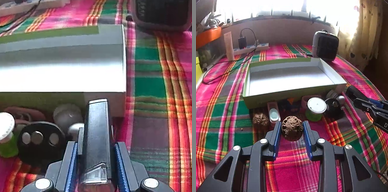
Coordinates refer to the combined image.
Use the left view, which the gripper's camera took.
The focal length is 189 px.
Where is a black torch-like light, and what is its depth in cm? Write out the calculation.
Pixel: (95, 139)
Opposite edges: (83, 147), (114, 150)
Span in the image = √((114 - 83)² + (150 - 147)²) = 31 px
Physical span ≈ 1.8 cm
Depth = focal length · physical span / span in the image = 189 · 1.8 / 31 = 11.0 cm
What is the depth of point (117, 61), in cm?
25.6
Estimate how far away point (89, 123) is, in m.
0.12
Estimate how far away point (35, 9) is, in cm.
46.7
